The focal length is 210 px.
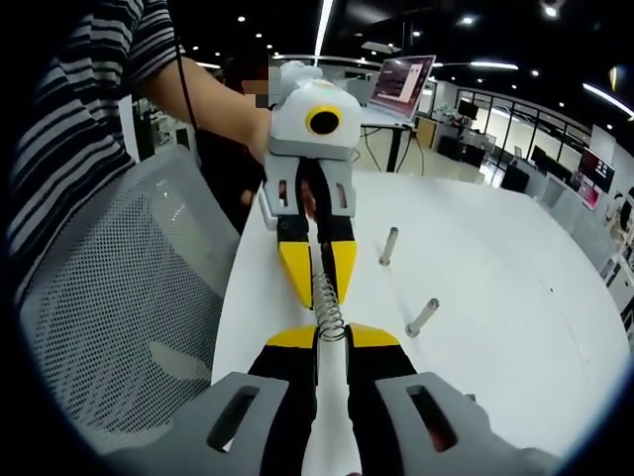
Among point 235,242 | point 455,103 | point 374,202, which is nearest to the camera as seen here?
point 235,242

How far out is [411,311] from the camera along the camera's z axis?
0.228 m

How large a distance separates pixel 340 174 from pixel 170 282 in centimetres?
20.9

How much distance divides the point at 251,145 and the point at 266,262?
0.155 m

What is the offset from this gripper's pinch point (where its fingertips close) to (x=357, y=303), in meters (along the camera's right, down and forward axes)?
(0.034, 0.019, 0.111)

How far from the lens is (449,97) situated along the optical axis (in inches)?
162.14

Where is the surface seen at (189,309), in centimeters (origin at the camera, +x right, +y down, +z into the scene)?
(-15.4, 8.5, 19.2)

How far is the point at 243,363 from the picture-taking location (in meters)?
0.167

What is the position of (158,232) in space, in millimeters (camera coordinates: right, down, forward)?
(-181, -3, 177)

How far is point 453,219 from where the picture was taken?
1.351ft

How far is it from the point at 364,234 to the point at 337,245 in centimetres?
19.3

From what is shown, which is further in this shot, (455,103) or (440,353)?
(455,103)

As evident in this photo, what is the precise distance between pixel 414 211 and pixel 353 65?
5763 mm

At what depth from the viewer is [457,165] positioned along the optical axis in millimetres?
3520

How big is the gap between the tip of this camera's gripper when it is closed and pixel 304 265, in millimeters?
49

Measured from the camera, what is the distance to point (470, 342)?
0.611ft

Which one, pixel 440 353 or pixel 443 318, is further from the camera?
pixel 443 318

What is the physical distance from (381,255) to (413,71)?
0.609 m

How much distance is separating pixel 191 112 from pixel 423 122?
4.917 meters

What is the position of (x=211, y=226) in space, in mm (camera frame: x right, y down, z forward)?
(-161, -12, 267)

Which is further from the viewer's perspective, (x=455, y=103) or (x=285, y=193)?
(x=455, y=103)

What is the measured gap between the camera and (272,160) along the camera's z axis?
0.169 m

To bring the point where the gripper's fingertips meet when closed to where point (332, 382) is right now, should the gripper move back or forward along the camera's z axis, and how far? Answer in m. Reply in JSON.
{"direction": "forward", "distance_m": 0.036}

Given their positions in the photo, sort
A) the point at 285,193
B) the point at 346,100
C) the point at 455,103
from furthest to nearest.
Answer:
the point at 455,103
the point at 285,193
the point at 346,100

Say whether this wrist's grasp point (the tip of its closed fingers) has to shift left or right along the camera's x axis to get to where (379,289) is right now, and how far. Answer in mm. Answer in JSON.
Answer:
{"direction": "right", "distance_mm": 66}

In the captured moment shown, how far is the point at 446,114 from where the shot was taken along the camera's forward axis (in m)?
3.624

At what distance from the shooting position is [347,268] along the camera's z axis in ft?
0.505
